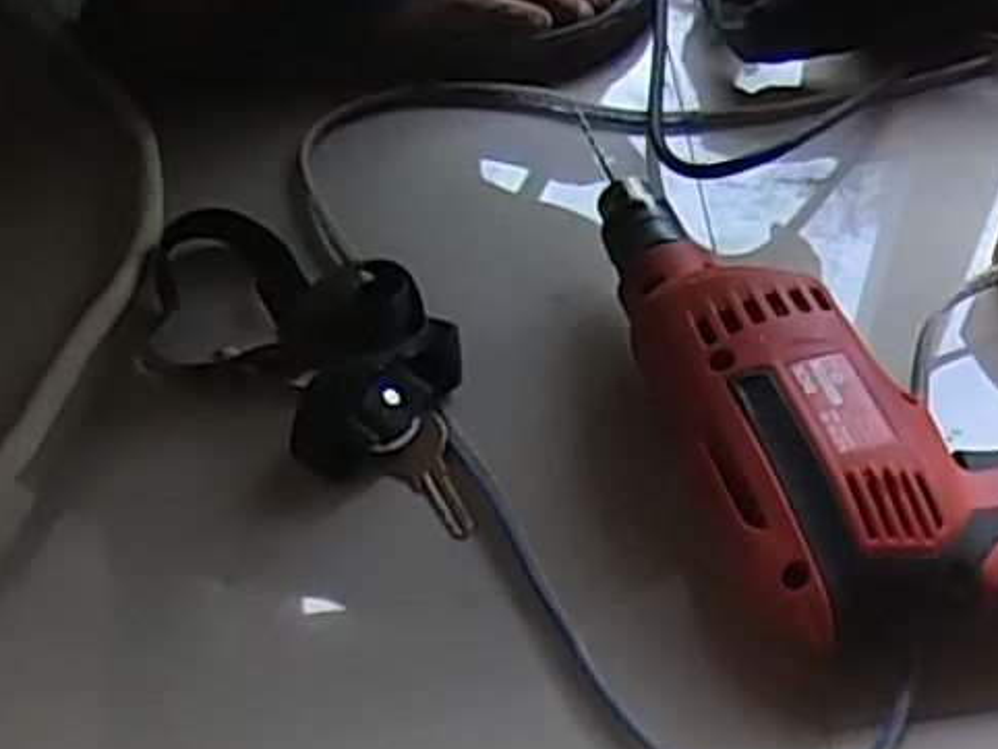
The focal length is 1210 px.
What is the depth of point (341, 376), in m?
0.46
